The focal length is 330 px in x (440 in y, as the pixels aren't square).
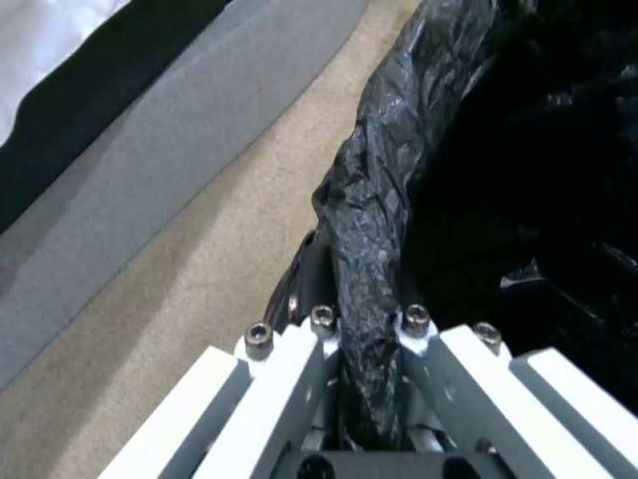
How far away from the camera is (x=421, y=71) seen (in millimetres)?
122

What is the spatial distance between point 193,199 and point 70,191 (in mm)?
197

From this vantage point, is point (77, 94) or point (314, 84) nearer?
point (77, 94)

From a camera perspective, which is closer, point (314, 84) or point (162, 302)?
point (162, 302)

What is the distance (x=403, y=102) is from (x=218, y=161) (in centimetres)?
49.2

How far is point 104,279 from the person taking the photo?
46.6cm

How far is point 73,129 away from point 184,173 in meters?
0.19

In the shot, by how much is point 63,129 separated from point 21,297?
0.583 feet

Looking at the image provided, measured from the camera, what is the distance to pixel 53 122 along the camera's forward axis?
29.6cm

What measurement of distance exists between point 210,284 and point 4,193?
0.25 meters

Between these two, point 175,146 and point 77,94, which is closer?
point 77,94

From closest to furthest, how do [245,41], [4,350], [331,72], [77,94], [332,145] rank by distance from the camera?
[77,94]
[4,350]
[245,41]
[332,145]
[331,72]

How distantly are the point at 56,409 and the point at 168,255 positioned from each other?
200 millimetres

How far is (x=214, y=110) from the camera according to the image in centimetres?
50.2

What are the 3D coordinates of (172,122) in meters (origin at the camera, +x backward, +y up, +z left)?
(-0.447, 0.122, 0.204)

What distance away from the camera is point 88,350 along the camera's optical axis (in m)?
0.44

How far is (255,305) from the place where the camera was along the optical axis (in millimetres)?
474

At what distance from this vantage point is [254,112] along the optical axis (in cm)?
58.4

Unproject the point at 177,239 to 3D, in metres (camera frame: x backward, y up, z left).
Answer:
(-0.518, 0.000, 0.227)

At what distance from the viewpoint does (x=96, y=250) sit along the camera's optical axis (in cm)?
43.3

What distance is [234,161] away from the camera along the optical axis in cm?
59.2

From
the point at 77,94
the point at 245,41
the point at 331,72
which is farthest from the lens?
the point at 331,72

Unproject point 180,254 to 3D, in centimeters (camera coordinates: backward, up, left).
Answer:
(-50.6, -1.8, 21.7)
